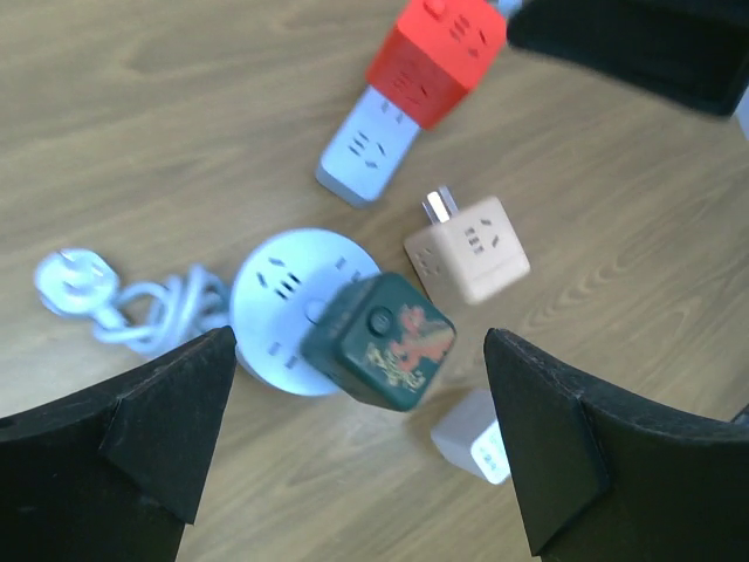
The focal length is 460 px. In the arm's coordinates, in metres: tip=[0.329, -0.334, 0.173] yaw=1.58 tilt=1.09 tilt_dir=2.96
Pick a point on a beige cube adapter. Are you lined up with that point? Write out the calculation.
Beige cube adapter: pixel (466, 256)
Going straight down, the gripper lands at: (291, 350)
Error right in the image ~ 0.104 m
Error up in the image ~ 0.057 m
Image right, in the arm's axes = (cos(yaw), sin(yaw)) = (cos(1.58), sin(1.58)) = (-0.009, 1.000)
Image up, in the arm's axes = (-sin(yaw), cos(yaw)) = (-1.000, -0.009)
Move = error right * image right + error up * image up = 0.104 * (-0.009, 1.000) + 0.057 * (-1.000, -0.009) = (-0.058, 0.103) m
Target = tip + move = (0.329, -0.334) + (-0.058, 0.103) = (0.271, -0.231) m
Length of the move = sqrt((-0.058)**2 + 0.103**2) = 0.118 m
Lined up (within 0.02 m)? 0.118 >= 0.02, so no
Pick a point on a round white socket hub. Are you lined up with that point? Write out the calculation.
Round white socket hub: pixel (287, 281)
Going straight down, the gripper lands at: (291, 350)
Error right in the image ~ -0.004 m
Error up in the image ~ 0.040 m
Image right, in the arm's axes = (cos(yaw), sin(yaw)) = (cos(1.58), sin(1.58)) = (-0.009, 1.000)
Image up, in the arm's axes = (-sin(yaw), cos(yaw)) = (-1.000, -0.009)
Move = error right * image right + error up * image up = -0.004 * (-0.009, 1.000) + 0.040 * (-1.000, -0.009) = (-0.040, -0.004) m
Target = tip + move = (0.329, -0.334) + (-0.040, -0.004) = (0.289, -0.338) m
Length of the move = sqrt((-0.040)**2 + (-0.004)**2) = 0.040 m
Lined up (within 0.02 m)? 0.040 >= 0.02, so no
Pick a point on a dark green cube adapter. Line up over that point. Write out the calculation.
Dark green cube adapter: pixel (380, 340)
Going straight down, the gripper lands at: (291, 350)
Error right in the image ~ 0.035 m
Error up in the image ~ 0.004 m
Image right, in the arm's axes = (cos(yaw), sin(yaw)) = (cos(1.58), sin(1.58)) = (-0.009, 1.000)
Image up, in the arm's axes = (-sin(yaw), cos(yaw)) = (-1.000, -0.009)
Move = error right * image right + error up * image up = 0.035 * (-0.009, 1.000) + 0.004 * (-1.000, -0.009) = (-0.004, 0.035) m
Target = tip + move = (0.329, -0.334) + (-0.004, 0.035) = (0.325, -0.299) m
Length of the move = sqrt((-0.004)**2 + 0.035**2) = 0.035 m
Lined up before the move (within 0.02 m)? 0.035 >= 0.02, so no
